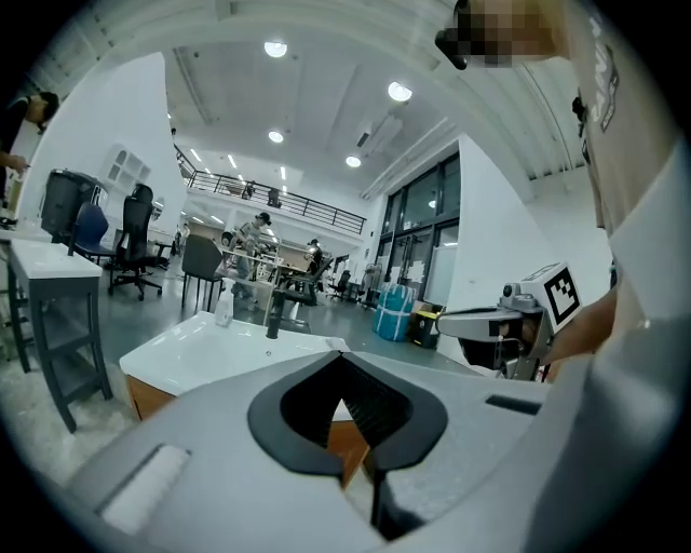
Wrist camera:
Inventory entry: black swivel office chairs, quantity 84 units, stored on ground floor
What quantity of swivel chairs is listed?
The entry lists 84 units.
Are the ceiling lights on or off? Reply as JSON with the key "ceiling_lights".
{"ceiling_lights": "on"}
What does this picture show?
A fisheye view from a gripper shows a large, bright indoor workspace with a white sink, chairs, several people and a railed upper level.
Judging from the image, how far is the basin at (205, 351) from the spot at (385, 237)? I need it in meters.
5.82m
